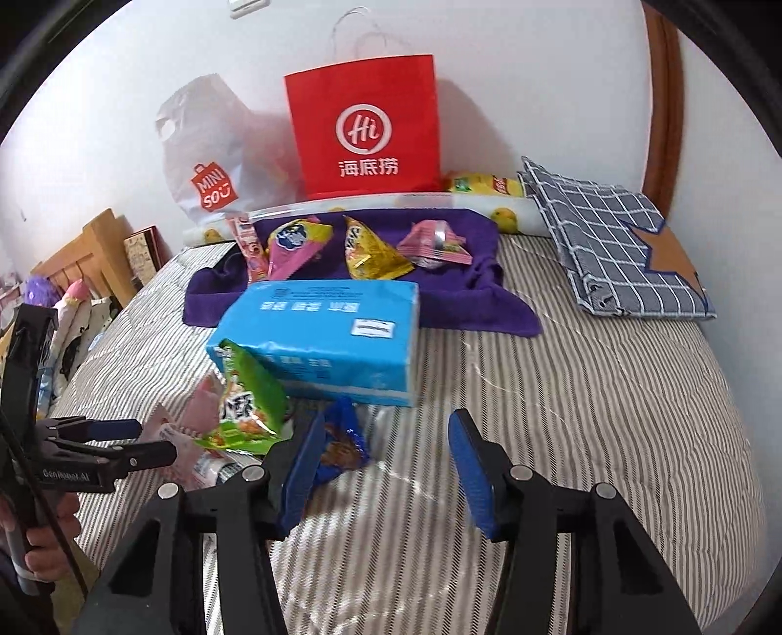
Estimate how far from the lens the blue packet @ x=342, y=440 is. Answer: 18.9cm
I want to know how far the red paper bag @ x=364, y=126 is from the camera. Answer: 36.8cm
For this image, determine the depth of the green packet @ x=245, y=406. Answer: 15.9cm
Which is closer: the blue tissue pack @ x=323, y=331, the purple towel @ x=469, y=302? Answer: the blue tissue pack
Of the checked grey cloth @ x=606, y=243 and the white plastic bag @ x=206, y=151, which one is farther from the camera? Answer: the white plastic bag
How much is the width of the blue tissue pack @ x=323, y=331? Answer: 9.3cm
